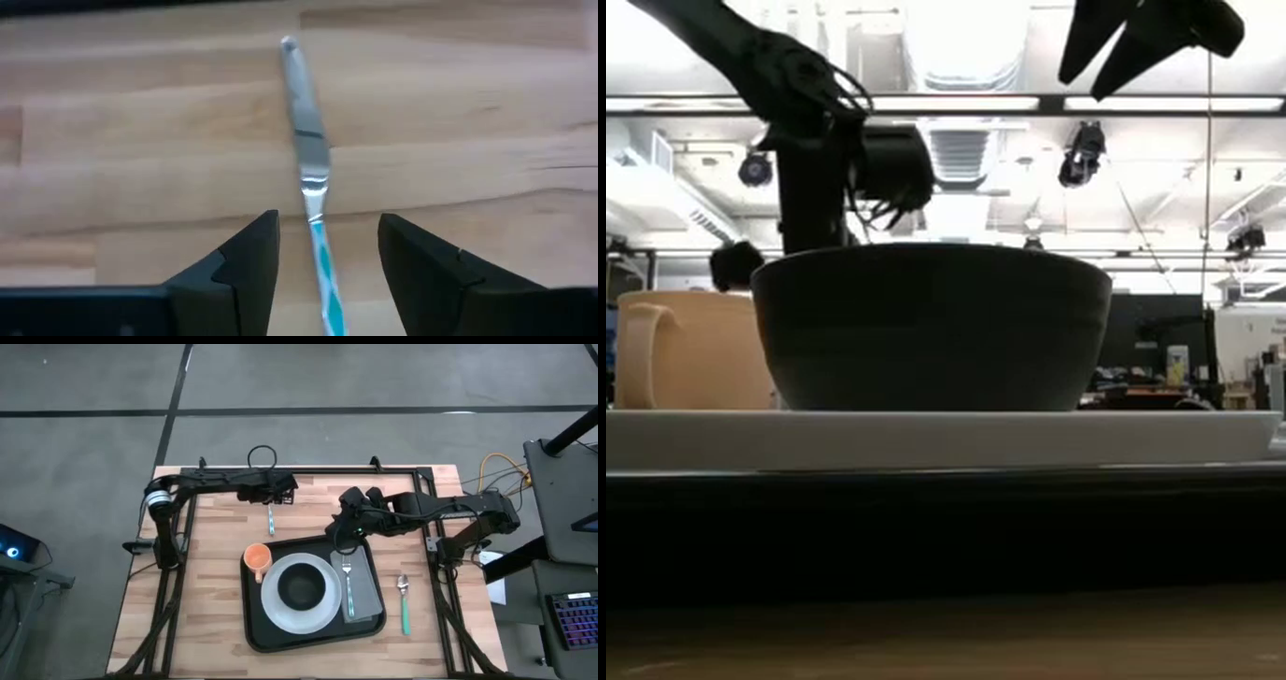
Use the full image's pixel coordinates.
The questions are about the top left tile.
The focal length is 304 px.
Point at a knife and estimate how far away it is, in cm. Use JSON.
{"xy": [304, 122], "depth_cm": 17.5}
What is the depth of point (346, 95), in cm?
17.6
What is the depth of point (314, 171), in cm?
17.2
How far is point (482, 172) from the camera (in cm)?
16.8
